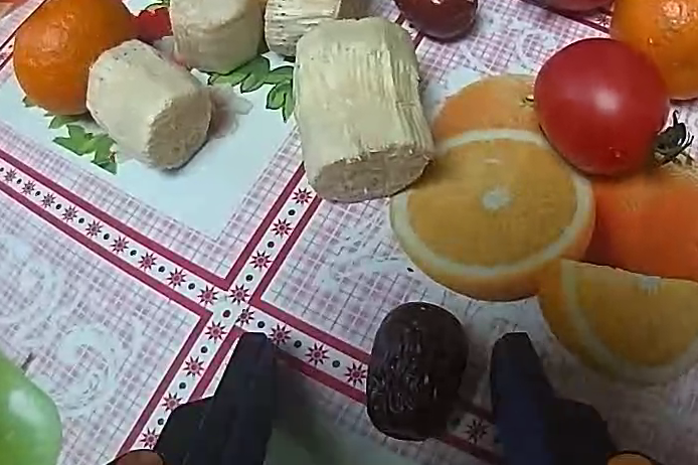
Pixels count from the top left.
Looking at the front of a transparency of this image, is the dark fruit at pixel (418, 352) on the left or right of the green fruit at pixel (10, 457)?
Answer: Right
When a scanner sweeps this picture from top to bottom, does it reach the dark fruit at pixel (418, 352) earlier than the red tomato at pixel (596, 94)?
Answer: No
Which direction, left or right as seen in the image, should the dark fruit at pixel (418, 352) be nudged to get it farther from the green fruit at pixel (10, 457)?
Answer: Right
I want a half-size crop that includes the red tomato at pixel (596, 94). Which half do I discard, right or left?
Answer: Left
